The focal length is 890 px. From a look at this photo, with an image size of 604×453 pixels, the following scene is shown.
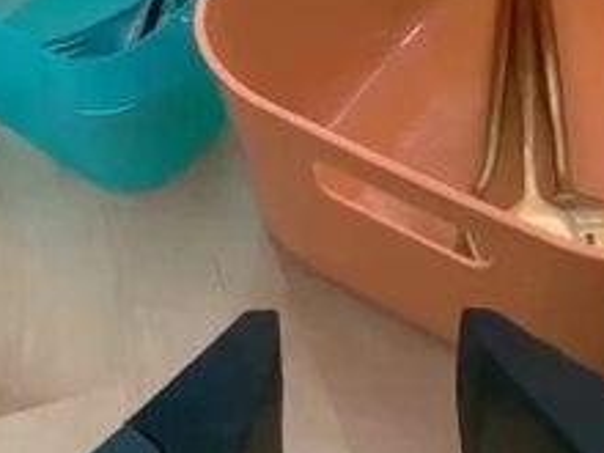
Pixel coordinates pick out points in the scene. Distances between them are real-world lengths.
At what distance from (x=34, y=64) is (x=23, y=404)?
0.308 feet

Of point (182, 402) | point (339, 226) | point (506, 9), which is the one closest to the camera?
point (182, 402)

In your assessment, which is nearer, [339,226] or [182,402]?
[182,402]

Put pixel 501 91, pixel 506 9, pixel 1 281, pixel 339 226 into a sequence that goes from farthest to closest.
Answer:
pixel 506 9
pixel 501 91
pixel 1 281
pixel 339 226

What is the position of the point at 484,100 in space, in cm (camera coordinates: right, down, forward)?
(6.2, -4.3, 30.5)

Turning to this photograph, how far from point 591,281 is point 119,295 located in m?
0.14

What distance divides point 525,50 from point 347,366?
5.34 inches

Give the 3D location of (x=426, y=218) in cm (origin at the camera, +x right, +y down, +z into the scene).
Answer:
(3.3, -0.2, 23.9)

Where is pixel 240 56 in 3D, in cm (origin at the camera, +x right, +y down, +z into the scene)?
(-1.7, -4.6, 24.0)

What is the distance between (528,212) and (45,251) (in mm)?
146

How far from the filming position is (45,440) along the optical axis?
0.24 metres

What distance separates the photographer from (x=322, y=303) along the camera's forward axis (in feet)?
0.86

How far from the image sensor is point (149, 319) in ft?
0.85

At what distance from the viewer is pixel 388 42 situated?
31.6 cm

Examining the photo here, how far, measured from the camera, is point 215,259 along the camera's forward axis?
0.892 ft

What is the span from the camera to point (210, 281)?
268 millimetres

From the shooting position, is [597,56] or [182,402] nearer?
[182,402]

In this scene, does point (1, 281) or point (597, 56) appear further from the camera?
point (597, 56)

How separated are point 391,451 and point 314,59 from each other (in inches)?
4.83

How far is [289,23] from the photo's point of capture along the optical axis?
26.1 cm

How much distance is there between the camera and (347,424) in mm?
238

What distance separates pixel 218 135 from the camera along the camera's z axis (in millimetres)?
302

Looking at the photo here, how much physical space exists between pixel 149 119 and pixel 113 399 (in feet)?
0.27
